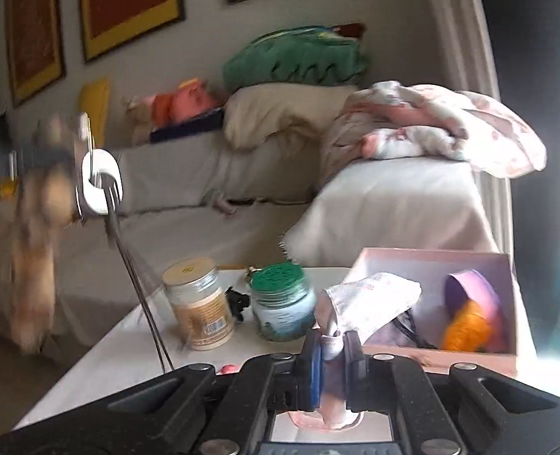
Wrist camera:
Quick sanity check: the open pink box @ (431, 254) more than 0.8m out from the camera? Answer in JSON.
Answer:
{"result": false}
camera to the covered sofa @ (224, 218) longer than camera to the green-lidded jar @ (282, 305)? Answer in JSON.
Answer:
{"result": true}
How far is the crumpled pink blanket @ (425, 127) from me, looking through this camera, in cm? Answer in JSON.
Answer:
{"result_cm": 63.1}
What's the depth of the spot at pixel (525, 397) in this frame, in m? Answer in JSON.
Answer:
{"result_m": 0.062}
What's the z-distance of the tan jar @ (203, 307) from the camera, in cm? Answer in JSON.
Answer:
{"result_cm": 43.8}
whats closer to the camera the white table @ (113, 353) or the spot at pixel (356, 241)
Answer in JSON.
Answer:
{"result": "white table @ (113, 353)"}
